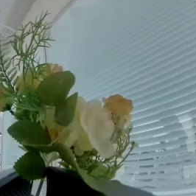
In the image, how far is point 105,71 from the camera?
1.797ft

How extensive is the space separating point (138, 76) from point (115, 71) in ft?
0.328

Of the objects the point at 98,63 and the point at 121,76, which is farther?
the point at 98,63

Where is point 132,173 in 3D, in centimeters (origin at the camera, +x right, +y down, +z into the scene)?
(14.5, 26.0, 38.0)

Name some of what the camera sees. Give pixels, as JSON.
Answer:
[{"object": "blooms", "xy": [61, 116]}]

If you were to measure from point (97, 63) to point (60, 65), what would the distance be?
11.35 inches

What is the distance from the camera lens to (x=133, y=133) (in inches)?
16.70

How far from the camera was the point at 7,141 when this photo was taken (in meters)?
1.002

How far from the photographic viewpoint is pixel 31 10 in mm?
1482

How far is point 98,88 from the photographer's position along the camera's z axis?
545 mm

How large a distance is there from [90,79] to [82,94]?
88 millimetres

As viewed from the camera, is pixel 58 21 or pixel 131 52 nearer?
pixel 131 52

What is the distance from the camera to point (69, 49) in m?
0.722

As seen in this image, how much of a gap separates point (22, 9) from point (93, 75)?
2.168 meters

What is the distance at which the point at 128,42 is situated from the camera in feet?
1.697

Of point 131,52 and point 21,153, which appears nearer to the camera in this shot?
point 131,52

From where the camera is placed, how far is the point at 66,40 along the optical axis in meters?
0.766

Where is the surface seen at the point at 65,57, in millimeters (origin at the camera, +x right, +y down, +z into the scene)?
(-204, -283, 732)
